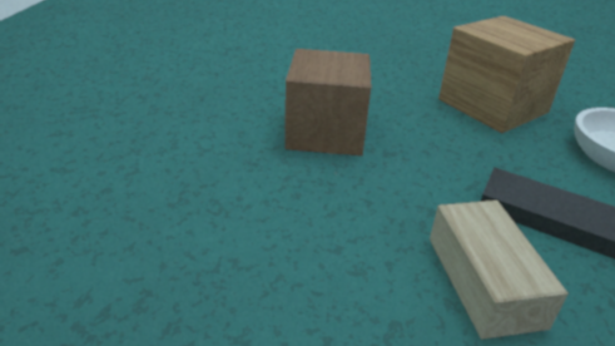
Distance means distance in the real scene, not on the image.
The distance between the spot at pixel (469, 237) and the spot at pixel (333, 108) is 10 cm.
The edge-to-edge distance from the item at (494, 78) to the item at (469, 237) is 10 cm.
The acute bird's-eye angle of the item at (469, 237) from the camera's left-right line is 81 degrees.
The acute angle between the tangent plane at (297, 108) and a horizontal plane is 90 degrees.
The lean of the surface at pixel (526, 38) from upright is 90 degrees.
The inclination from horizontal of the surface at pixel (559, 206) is 0 degrees.
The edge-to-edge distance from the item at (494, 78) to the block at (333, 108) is 7 cm.
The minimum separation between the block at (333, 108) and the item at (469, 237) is 7 cm.
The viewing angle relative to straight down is 53 degrees.
